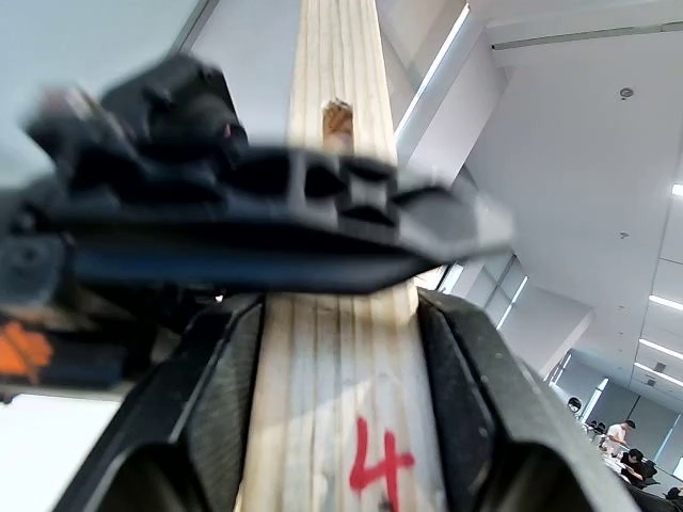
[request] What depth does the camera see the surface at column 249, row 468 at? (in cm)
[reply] approximately 6.8 cm
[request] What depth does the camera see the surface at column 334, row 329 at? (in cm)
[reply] approximately 8.4 cm
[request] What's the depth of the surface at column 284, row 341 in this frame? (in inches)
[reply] approximately 3.3 in
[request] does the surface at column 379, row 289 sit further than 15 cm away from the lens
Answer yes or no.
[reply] no
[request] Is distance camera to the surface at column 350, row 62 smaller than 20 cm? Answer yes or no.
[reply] yes
